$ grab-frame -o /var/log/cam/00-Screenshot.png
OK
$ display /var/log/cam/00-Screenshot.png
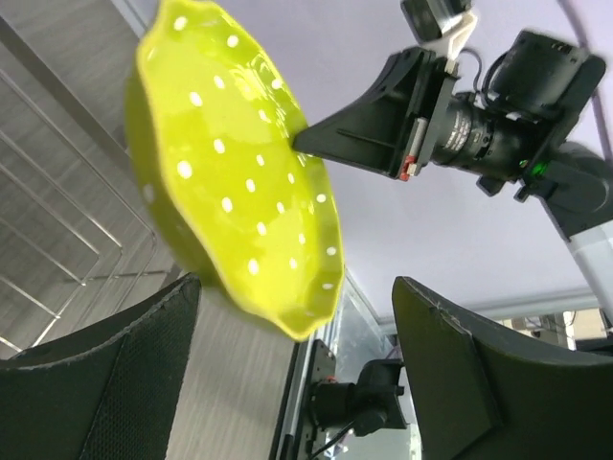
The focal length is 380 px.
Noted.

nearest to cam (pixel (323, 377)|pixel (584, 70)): pixel (584, 70)
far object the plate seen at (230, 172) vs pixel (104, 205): pixel (104, 205)
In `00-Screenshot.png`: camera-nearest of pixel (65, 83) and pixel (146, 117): pixel (146, 117)
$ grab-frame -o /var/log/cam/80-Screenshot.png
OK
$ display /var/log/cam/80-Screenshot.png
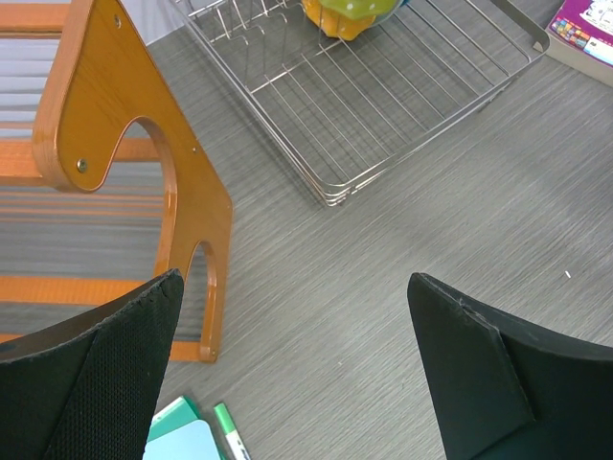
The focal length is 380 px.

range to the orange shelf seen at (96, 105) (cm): 18.2
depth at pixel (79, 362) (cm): 7.9
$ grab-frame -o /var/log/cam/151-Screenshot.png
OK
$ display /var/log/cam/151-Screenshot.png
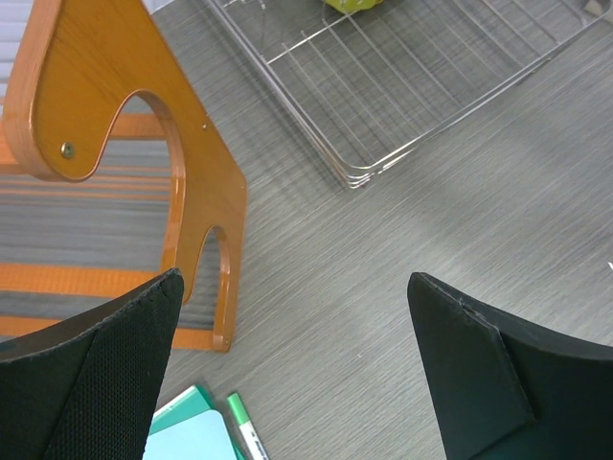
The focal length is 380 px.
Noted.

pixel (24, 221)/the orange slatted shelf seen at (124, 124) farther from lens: pixel (24, 221)
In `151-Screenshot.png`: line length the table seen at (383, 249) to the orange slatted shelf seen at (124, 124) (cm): 27.8
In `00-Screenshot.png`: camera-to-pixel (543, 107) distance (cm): 29.2
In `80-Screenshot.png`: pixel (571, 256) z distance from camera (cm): 43.9
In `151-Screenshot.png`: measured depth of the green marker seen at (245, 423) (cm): 37.3
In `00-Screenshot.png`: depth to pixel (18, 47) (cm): 31.0
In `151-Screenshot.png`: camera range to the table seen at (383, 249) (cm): 41.5
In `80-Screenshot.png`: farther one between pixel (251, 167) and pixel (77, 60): pixel (251, 167)
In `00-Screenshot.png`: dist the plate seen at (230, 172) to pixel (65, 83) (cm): 24.9
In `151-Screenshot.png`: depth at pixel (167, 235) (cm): 24.7
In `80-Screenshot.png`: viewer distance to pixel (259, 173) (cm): 48.6
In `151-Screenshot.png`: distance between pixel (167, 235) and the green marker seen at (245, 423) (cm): 22.9
